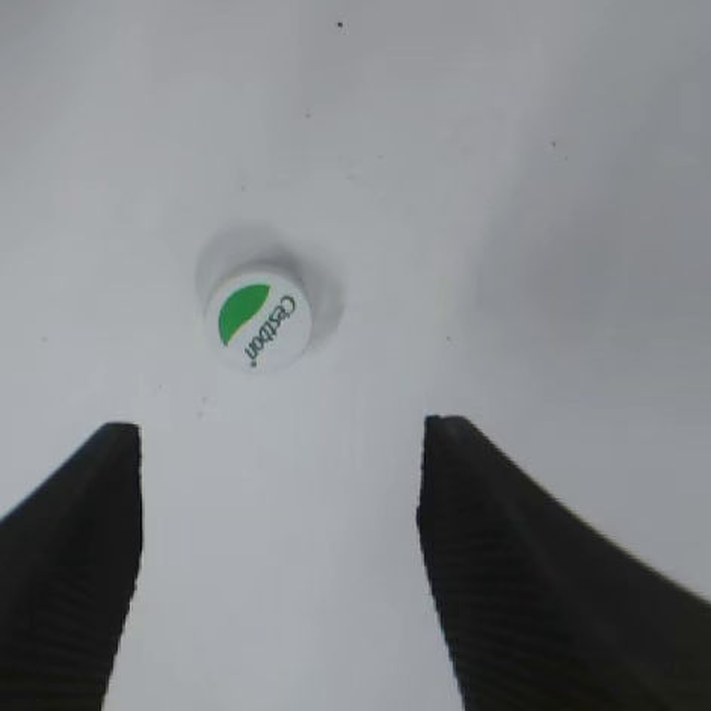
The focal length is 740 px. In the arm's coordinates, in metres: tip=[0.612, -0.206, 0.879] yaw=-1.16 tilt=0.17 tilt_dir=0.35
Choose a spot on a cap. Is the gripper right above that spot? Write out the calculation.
Cap: pixel (257, 323)
Going straight down, the gripper lands at: (277, 336)
Error right in the image ≈ -0.005 m
Error up in the image ≈ 0.003 m
Image right, in the arm's axes = (cos(yaw), sin(yaw)) = (cos(-1.16), sin(-1.16)) = (0.399, -0.917)
Image up, in the arm's axes = (-sin(yaw), cos(yaw)) = (0.917, 0.399)
Move = error right × image right + error up × image up = -0.005 × (0.399, -0.917) + 0.003 × (0.917, 0.399) = (0.001, 0.006) m
Target = tip + move = (0.612, -0.206) + (0.001, 0.006) = (0.613, -0.200) m
Length of the move = √(0.001² + 0.006²) = 0.006 m
Lined up (within 0.02 m)? 0.006 < 0.02, so yes
